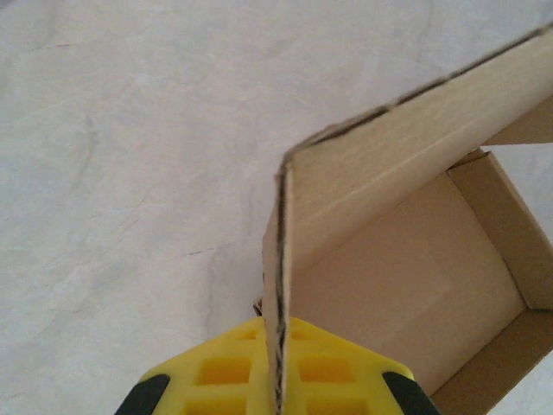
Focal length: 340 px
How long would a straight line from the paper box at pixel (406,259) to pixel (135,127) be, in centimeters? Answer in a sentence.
The distance of the paper box at pixel (406,259) from pixel (135,127) is about 24.2 centimetres.

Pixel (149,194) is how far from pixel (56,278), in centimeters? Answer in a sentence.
From pixel (56,278) to pixel (149,194) it is 8.9 centimetres.

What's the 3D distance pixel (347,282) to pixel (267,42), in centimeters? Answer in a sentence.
Taking depth into account, pixel (347,282) and pixel (267,42) are 21.9 centimetres apart.

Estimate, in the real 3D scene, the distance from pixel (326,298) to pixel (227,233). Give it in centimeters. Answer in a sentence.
In the real scene, pixel (326,298) and pixel (227,233) are separated by 9.0 centimetres, point to point.

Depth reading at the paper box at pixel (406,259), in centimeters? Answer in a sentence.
Relative to the camera, the paper box at pixel (406,259) sits at a depth of 26.9 centimetres.

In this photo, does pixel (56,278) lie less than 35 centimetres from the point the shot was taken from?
yes

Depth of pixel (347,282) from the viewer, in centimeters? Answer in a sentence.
The distance from the camera to pixel (347,282) comes out to 25.7 centimetres.

